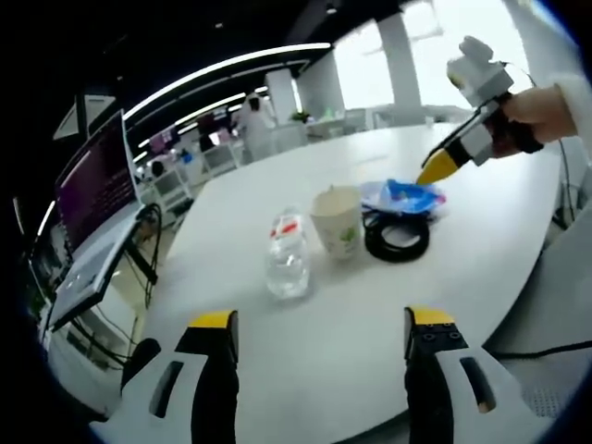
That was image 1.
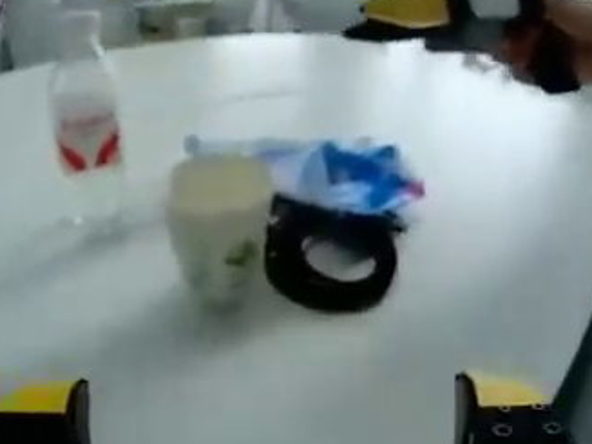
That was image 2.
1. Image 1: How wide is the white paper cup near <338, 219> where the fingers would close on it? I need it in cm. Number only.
5.7
